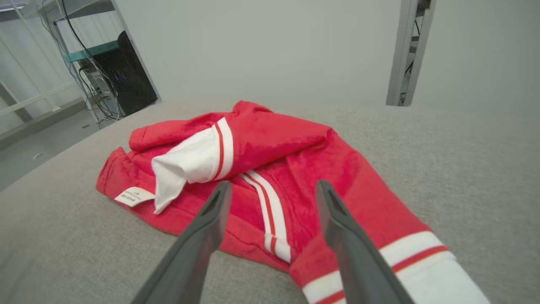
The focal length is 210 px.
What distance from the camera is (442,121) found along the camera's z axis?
27.0 centimetres

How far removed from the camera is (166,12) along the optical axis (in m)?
0.70

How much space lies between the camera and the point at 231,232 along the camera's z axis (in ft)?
0.54

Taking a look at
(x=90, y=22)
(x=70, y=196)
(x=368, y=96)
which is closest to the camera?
(x=70, y=196)

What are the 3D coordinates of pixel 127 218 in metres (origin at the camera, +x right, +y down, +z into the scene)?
(-0.149, 0.053, 0.217)

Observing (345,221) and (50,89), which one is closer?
(345,221)

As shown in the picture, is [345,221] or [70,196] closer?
[345,221]

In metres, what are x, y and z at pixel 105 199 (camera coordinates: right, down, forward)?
(-0.200, 0.037, 0.250)

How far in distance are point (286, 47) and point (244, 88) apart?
8.62 inches

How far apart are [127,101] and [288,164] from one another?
1807 millimetres

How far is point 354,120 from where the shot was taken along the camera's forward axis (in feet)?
0.99

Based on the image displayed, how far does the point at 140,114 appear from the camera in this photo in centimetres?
50.1

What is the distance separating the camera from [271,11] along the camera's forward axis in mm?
569

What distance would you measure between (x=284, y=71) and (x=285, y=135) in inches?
20.46

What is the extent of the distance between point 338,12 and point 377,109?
34.5 cm

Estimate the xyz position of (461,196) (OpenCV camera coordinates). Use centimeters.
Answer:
(15.9, 2.3, 16.6)

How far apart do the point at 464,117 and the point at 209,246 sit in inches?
14.30

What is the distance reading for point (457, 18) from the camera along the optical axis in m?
0.42

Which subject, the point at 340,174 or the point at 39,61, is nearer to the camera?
the point at 340,174

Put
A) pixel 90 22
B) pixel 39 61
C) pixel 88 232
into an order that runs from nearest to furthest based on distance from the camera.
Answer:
pixel 88 232
pixel 39 61
pixel 90 22

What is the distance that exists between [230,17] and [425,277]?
762 mm

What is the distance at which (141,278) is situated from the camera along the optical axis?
6.52 inches

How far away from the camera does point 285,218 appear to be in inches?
6.37
